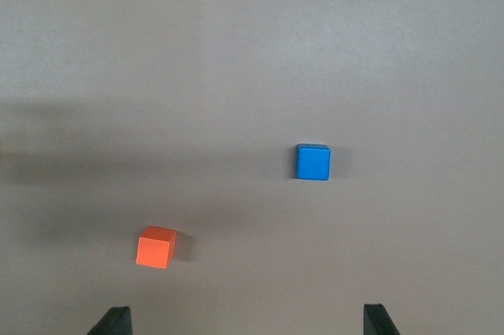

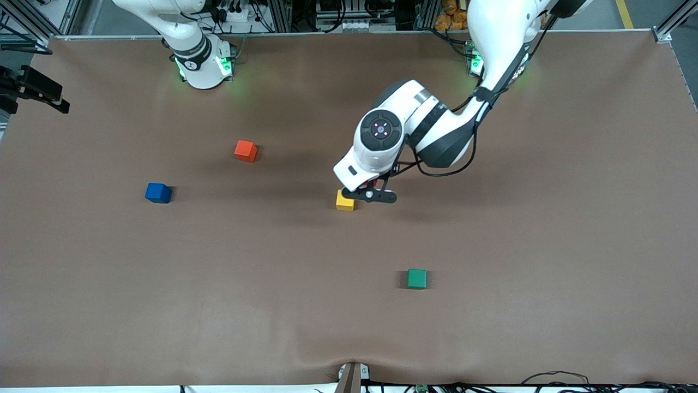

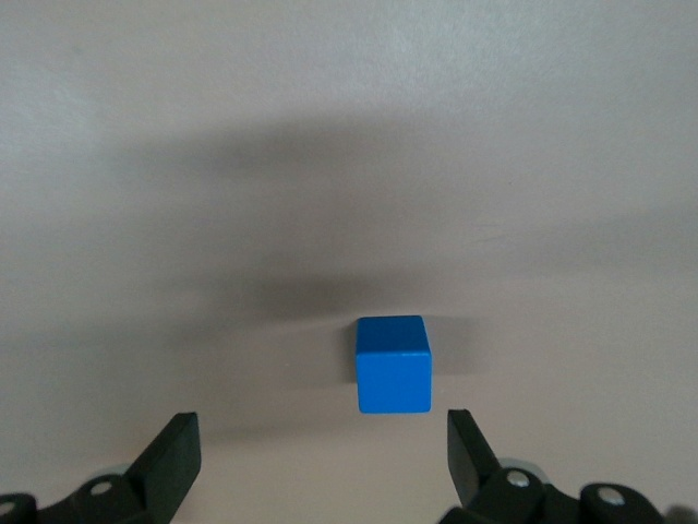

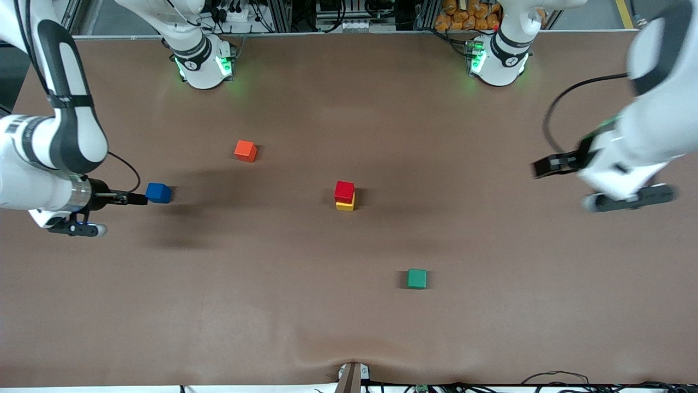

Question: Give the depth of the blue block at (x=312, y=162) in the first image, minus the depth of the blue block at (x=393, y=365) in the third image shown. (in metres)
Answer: 0.336 m

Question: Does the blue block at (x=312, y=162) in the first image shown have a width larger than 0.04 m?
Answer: yes

